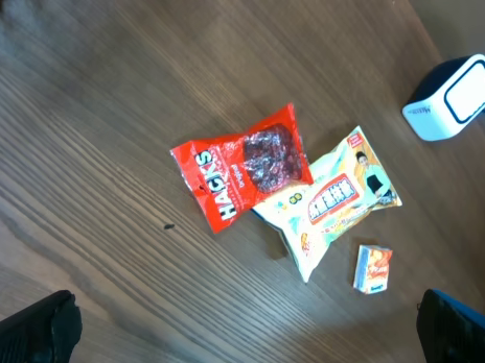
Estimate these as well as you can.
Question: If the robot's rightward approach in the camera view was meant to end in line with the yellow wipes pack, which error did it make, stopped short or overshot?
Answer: stopped short

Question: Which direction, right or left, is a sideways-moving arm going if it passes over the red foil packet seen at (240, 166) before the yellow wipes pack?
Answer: right

